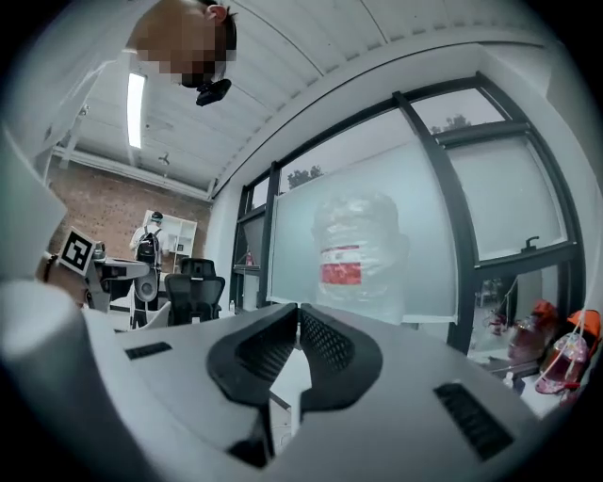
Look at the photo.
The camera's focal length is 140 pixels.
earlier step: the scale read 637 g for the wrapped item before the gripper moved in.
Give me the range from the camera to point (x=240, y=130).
The depth is 5.5 feet.

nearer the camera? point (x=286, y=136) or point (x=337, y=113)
Point (x=337, y=113) sits closer.

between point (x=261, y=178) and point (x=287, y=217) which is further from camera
Farther: point (x=261, y=178)

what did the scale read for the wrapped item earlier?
637 g

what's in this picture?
a fisheye view over a dark gripper in a bright room, with a clear plastic-looking object with a red and white label in front of a big window, and a couple of people around.

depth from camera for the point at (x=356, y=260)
Approximately 1.1 feet.

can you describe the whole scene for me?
it's an indoor workspace seen through a fisheye lens, with black gripper jaws at the bottom and large dark-framed windows with frosted panels behind a shiny see-through object. someone with a blurred face leans in at the top left, and another person with a backpack stands further back near a brick wall, white shelves and a black office chair. some red, orange and pink items sit by the window on the right.

